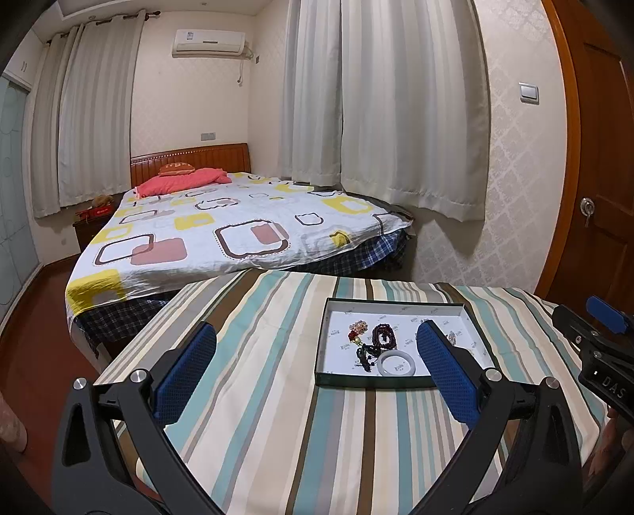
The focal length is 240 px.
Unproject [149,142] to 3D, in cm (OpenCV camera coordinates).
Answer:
(-175.8, -118.7, 190.1)

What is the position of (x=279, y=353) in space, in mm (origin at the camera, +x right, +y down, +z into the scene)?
(-70, 176, 416)

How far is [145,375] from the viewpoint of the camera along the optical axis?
0.206 feet

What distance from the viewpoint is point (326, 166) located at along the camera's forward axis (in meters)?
1.463

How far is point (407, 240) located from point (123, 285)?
4.164 ft

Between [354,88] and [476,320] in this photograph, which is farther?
[354,88]

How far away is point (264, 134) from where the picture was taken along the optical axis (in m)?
2.317

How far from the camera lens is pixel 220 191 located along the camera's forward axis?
1633 mm

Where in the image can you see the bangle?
(397, 365)

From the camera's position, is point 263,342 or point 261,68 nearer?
point 263,342

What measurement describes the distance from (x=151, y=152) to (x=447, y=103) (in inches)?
103.00

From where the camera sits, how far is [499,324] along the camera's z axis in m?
0.463

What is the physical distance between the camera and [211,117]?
2.249 metres

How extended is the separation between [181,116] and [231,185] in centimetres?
116.9

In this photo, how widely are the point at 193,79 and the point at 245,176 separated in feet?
4.486

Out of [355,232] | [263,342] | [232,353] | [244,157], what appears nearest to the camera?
[232,353]

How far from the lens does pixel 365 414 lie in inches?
11.87

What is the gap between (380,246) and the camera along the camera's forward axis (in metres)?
1.069
